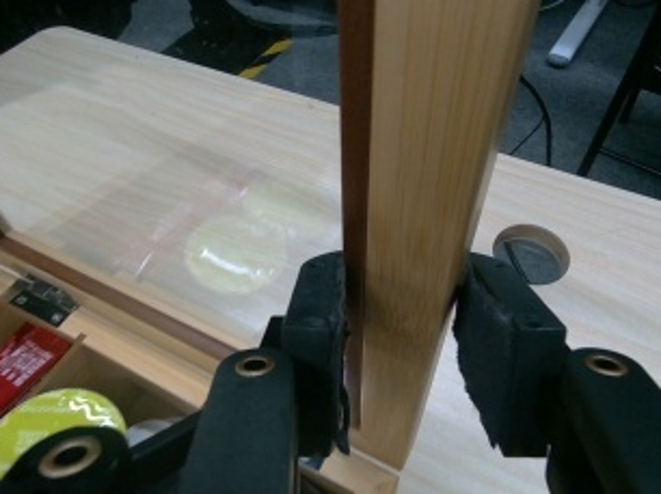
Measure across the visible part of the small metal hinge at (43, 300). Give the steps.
Real size ≈ 1.6 cm
Opposite edges: (36, 316), (51, 285)
Size in the image = √((51 − 36)² + (316 − 285)²) = 34 px
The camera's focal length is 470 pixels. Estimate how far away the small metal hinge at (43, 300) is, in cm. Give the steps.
Distance from the camera = focal length × real size / size in the image = 470 × 1.6 / 34 = 22.1 cm
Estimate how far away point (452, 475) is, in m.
0.238
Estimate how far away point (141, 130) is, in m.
0.401
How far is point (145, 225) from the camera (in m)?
0.340
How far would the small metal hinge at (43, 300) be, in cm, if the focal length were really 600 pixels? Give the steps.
Distance from the camera = focal length × real size / size in the image = 600 × 1.6 / 34 = 28.2 cm
